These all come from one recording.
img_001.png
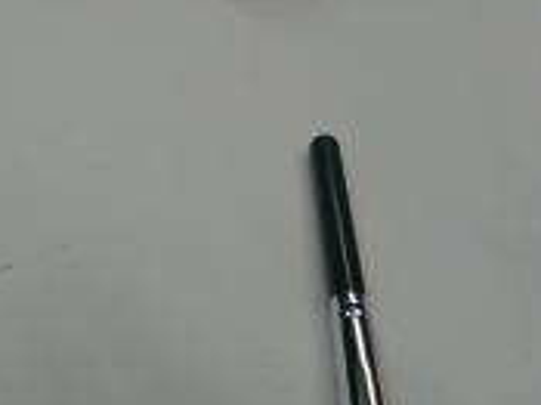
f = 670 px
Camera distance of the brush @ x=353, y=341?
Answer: Roughly 0.206 m.
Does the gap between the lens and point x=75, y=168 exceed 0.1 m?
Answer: Yes.
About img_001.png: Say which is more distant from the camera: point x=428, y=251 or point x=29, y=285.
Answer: Point x=428, y=251.
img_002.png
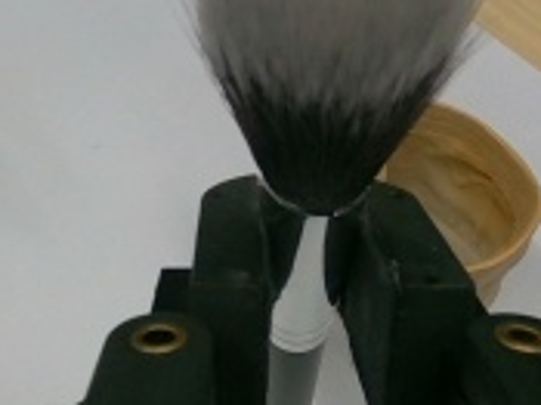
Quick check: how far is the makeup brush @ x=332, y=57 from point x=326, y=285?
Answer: Roughly 0.036 m.
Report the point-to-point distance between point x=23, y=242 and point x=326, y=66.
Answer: Roughly 0.265 m.
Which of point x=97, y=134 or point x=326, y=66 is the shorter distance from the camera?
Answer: Point x=326, y=66.
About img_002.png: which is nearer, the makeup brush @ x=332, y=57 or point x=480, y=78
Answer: The makeup brush @ x=332, y=57.
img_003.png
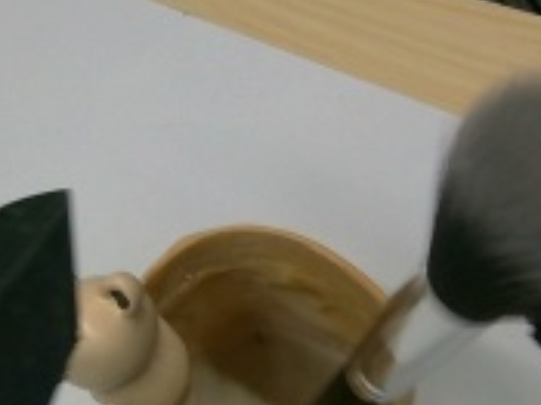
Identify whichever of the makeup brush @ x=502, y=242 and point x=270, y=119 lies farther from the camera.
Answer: Point x=270, y=119.
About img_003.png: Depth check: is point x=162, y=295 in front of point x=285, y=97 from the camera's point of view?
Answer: Yes.
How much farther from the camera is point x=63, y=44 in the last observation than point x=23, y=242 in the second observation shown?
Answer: 0.076 m.
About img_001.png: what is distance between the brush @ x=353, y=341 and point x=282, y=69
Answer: Roughly 0.138 m.
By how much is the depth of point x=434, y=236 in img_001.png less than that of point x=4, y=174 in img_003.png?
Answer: 0.070 m.
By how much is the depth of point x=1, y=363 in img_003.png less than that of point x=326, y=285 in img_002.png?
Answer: 0.026 m.
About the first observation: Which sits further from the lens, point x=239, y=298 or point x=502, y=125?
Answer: Point x=502, y=125.
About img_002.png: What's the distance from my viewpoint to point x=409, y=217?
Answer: Roughly 0.093 m.
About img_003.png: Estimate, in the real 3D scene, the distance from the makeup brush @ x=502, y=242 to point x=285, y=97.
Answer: Roughly 0.256 m.
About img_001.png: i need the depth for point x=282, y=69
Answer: Roughly 0.297 m.
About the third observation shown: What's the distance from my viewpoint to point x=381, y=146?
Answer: Roughly 0.295 m.
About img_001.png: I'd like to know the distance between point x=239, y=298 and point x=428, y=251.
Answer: Roughly 0.076 m.
